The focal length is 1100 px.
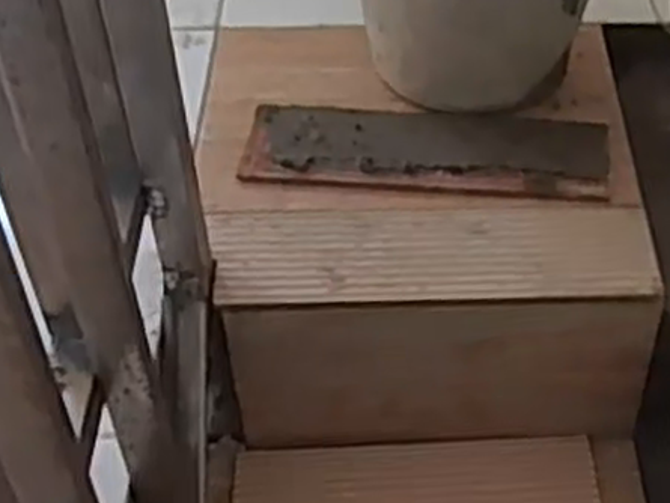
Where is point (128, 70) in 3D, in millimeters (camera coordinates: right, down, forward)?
(-141, -125, 773)

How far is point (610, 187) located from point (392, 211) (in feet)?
0.652

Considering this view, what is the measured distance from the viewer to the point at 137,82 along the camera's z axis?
2.563 ft

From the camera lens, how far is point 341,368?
3.256ft

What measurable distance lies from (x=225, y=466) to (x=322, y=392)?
118 millimetres

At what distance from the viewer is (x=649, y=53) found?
3.888 feet

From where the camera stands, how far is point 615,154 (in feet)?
3.260

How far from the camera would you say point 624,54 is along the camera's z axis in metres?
1.191

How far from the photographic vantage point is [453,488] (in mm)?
1019

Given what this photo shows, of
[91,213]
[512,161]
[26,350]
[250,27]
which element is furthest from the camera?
[250,27]

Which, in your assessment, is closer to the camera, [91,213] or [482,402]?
[91,213]

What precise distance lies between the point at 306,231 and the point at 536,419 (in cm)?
27.8

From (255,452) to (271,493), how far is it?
0.148 ft

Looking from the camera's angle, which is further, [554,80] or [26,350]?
[554,80]

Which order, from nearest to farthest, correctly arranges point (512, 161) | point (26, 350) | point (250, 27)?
point (26, 350) → point (512, 161) → point (250, 27)

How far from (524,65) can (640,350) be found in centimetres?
27.6

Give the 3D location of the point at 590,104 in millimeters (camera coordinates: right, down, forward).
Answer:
(250, -143, 1050)

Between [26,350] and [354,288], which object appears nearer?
[26,350]

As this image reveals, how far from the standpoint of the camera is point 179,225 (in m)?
0.883

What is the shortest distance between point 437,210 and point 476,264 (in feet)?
0.229

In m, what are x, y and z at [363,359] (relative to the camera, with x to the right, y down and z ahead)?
(0.026, 0.095, 0.987)

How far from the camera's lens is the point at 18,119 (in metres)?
0.556

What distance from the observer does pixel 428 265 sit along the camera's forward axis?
3.025 ft
